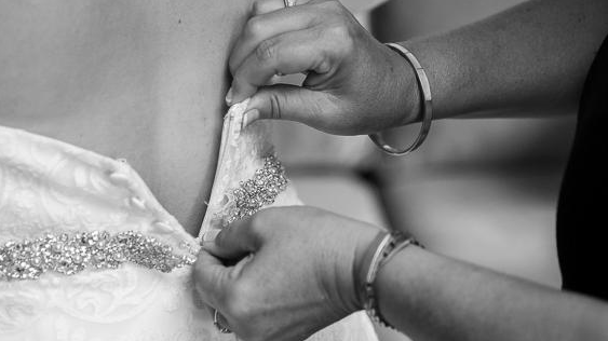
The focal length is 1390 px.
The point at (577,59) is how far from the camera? ~843 mm
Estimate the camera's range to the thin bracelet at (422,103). ~812 mm
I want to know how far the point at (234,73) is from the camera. ~708 mm
